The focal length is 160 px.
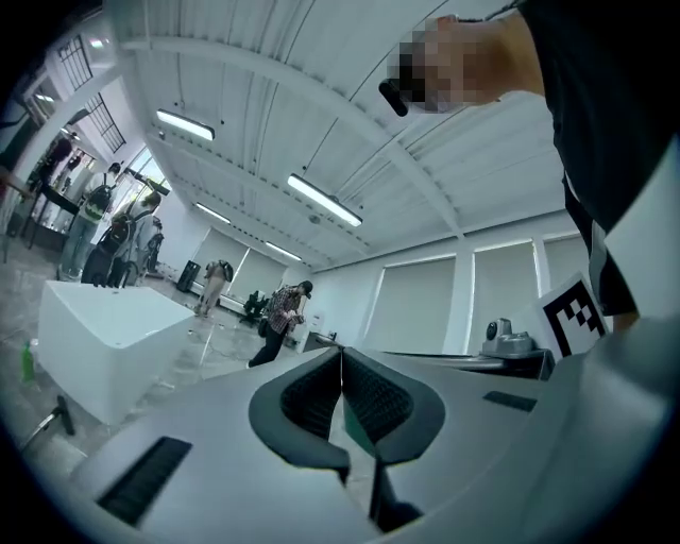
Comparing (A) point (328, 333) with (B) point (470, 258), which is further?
(A) point (328, 333)

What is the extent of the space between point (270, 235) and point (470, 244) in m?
4.659

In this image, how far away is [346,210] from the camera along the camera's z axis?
7.227 ft

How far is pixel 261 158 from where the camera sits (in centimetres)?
205.9

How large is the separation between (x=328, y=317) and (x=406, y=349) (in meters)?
2.308

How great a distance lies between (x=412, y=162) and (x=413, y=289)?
1.904 meters

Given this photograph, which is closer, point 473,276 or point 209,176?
point 473,276

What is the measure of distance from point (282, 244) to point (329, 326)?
2711mm

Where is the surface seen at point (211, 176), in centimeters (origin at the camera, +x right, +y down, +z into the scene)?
(-291.8, -214.0, 276.4)

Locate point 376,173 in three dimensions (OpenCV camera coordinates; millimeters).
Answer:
(454, -1224, 1818)

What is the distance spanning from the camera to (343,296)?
3.963m

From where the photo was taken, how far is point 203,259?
4.112 metres

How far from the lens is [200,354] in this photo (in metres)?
1.667

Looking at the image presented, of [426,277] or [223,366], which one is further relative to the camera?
[426,277]

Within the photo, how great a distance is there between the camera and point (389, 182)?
1.872 metres

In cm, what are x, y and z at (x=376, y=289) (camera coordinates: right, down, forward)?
(74.4, 38.5, 324.8)

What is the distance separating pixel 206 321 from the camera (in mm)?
2992

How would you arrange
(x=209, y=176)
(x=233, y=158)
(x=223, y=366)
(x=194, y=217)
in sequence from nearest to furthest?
(x=223, y=366) → (x=233, y=158) → (x=209, y=176) → (x=194, y=217)

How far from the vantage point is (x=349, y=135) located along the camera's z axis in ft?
4.727

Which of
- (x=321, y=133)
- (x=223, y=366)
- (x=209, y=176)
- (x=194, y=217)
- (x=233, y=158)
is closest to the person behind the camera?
(x=321, y=133)

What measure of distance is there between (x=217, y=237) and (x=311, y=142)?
173.14 inches

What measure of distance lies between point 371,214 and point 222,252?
457.4cm

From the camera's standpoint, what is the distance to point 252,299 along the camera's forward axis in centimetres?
458.7
